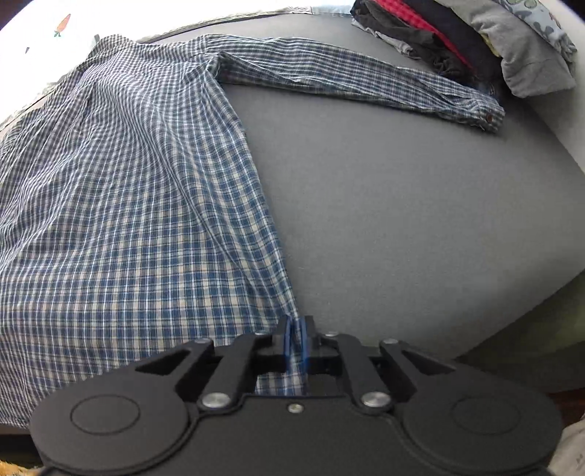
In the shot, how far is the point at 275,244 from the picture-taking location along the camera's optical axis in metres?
0.185

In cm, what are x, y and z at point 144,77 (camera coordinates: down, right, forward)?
(-28.8, -25.2, 32.2)

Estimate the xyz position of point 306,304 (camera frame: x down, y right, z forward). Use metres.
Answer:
(0.032, 0.005, 0.178)

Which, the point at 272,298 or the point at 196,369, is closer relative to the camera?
the point at 196,369

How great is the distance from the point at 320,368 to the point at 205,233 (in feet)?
0.466

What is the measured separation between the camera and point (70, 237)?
0.180 meters

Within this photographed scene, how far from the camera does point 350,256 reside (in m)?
0.194

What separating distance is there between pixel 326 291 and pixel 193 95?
289 millimetres

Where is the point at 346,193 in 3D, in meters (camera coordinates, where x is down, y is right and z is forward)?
(-0.050, 0.039, 0.219)

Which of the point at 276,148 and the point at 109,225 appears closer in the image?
the point at 109,225

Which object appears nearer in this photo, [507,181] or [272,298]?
[272,298]

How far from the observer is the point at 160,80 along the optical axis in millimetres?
310

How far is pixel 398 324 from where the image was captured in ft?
0.571

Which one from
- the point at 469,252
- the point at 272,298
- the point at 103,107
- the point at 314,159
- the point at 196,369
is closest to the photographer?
the point at 196,369

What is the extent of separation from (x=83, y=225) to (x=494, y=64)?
22.87 inches

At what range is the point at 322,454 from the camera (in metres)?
0.041

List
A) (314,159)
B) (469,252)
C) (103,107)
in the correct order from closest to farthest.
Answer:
(469,252) < (314,159) < (103,107)

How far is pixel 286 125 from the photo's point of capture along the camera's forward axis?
0.257m

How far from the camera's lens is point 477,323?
0.175 m

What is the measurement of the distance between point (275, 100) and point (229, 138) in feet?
0.314

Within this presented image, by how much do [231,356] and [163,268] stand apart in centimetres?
13.1

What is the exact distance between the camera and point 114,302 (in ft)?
0.529

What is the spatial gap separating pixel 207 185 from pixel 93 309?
13.2cm
